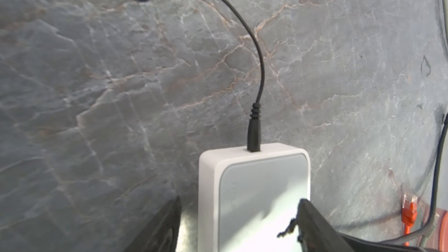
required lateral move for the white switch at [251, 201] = right
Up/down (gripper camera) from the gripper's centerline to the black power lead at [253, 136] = up
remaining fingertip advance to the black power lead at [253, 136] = 3 centimetres
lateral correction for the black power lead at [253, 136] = right
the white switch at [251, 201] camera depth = 10 centimetres
